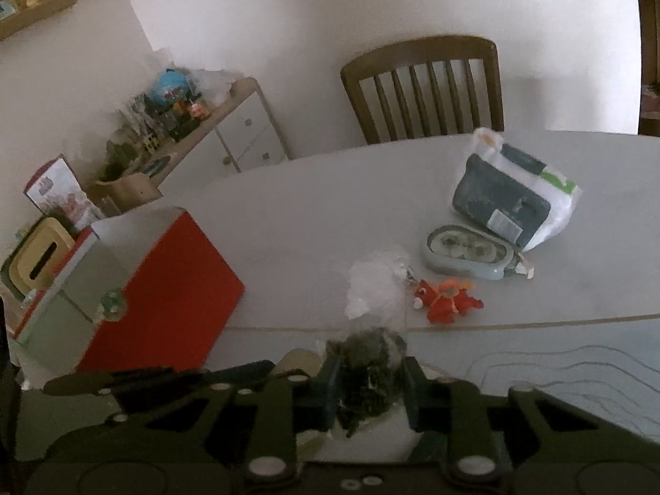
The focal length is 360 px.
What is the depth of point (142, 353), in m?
0.234
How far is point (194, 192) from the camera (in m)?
0.574
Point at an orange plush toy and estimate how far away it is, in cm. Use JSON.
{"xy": [448, 299], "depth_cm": 24.9}
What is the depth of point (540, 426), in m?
0.068
